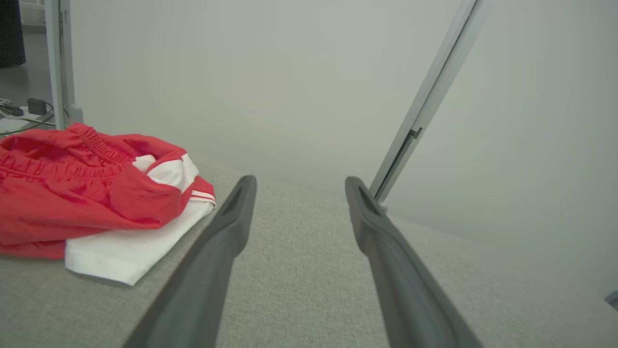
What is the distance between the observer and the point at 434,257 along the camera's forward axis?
37.8 cm

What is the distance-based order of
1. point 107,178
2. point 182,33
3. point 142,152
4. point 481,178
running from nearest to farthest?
point 107,178, point 142,152, point 182,33, point 481,178

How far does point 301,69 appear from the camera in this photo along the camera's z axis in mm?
632

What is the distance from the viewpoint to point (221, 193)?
0.366 metres

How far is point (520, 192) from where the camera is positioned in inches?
28.34

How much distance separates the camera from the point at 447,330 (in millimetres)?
50

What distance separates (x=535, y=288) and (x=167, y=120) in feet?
3.133

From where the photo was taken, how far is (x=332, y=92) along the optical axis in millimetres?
648

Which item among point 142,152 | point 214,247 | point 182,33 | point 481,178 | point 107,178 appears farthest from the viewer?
point 481,178

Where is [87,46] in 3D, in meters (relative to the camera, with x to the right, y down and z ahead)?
(-0.643, -0.345, 0.648)

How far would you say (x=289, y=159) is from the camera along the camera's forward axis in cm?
74.1

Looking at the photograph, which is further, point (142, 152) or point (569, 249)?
point (569, 249)

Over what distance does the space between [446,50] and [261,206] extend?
58.9 centimetres

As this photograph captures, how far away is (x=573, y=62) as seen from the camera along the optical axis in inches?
22.10

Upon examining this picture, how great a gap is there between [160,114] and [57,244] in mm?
615

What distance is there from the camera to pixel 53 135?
227 millimetres

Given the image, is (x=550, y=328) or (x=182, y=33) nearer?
(x=550, y=328)

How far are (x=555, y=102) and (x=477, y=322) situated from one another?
0.664 metres

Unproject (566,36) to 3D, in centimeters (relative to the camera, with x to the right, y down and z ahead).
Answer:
(62.3, -31.6, 54.1)

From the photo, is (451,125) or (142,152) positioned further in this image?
(451,125)

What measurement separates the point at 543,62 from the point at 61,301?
37.51 inches

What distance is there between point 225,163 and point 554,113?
0.955 m

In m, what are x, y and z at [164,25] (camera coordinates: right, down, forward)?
(-0.385, -0.371, 0.612)
